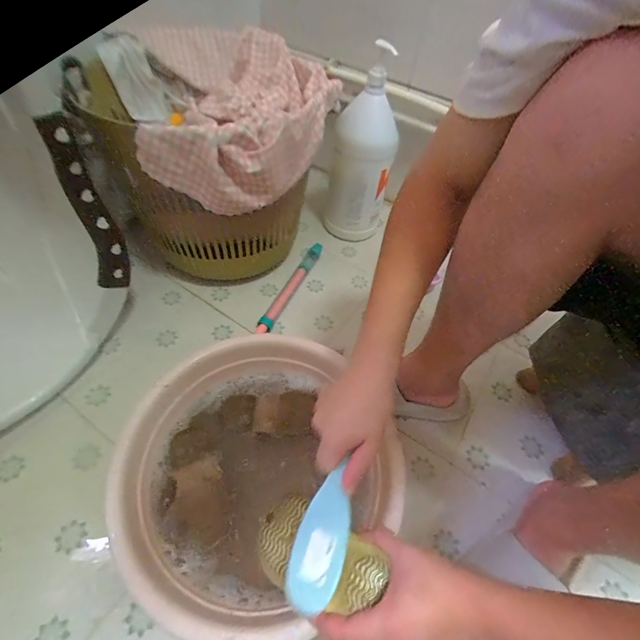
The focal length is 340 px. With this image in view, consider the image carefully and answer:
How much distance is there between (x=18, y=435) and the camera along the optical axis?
540mm

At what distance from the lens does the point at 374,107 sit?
0.673m

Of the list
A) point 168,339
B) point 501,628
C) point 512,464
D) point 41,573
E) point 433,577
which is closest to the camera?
point 501,628

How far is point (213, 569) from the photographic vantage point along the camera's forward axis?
0.396m

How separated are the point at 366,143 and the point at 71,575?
2.817ft

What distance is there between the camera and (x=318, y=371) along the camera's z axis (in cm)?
52.9

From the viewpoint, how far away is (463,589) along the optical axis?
0.303 meters

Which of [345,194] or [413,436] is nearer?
[413,436]

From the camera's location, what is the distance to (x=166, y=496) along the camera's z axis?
17.07 inches

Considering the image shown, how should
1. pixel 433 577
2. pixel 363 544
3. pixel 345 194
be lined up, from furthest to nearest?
1. pixel 345 194
2. pixel 363 544
3. pixel 433 577

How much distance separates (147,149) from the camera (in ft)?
1.554

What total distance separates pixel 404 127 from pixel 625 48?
0.676 metres

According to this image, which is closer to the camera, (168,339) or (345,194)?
(168,339)

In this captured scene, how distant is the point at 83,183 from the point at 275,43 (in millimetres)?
434

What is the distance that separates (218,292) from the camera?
0.744 m

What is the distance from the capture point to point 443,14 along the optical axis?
67.6cm

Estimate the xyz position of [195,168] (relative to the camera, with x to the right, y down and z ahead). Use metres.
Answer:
(-0.178, -0.217, 0.487)

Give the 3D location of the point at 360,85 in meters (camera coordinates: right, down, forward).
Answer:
(0.108, -0.633, 0.918)

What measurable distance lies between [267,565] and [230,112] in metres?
0.637

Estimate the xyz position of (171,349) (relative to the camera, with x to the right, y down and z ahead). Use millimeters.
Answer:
(-287, 57, 661)

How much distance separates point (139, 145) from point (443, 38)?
2.162 ft

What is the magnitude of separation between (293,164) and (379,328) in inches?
13.13

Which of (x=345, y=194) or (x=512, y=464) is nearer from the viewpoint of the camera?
(x=512, y=464)
